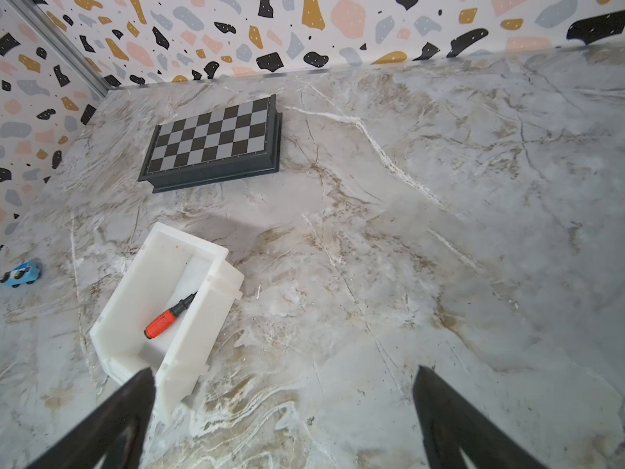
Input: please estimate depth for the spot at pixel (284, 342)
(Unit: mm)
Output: 306 mm.
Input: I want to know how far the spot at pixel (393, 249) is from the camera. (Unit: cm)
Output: 32.6 cm.
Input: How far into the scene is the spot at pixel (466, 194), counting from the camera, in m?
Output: 0.336 m.
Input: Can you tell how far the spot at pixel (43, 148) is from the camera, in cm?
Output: 59.0 cm.
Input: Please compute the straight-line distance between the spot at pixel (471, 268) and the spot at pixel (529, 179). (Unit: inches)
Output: 4.9 in.
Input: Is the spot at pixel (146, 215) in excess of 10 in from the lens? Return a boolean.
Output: True
